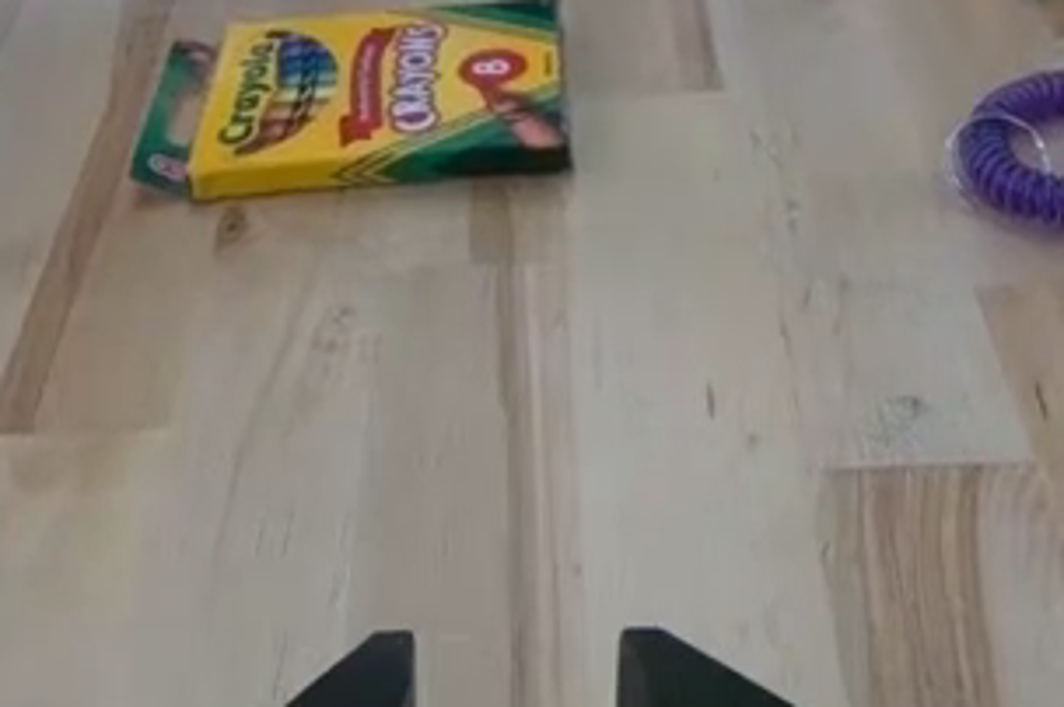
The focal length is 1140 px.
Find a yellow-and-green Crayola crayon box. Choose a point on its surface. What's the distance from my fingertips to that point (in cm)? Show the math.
Where the fingertips would meet: pixel (528, 671), depth ~ 11.0 cm
Yellow-and-green Crayola crayon box: pixel (369, 96), depth ~ 30.0 cm
Ahead = object depth - fingertip depth = 30.0 - 11.0 = 19.0 cm
Right of the fingertips ~ -2.4 cm
Down from the fingertips ~ -11.9 cm
Straight-line distance = sqrt(ahead**2 + right**2 + down**2) = sqrt(19.0**2 + (-2.4)**2 + (-11.9)**2) = 22.5 cm
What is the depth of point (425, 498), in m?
0.23
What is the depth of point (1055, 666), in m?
0.19
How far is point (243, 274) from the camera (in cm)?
27.7
